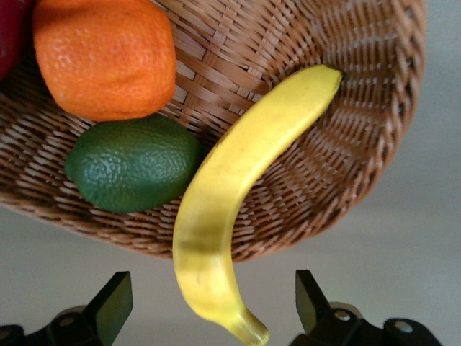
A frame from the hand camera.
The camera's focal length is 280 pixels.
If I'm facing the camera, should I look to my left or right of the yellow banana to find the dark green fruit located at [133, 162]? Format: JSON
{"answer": "right"}
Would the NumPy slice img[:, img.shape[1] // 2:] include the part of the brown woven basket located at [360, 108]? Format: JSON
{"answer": "yes"}
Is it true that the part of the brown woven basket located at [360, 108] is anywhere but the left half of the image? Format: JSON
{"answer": "yes"}
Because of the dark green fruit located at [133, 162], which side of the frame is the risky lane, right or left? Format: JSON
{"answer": "left"}
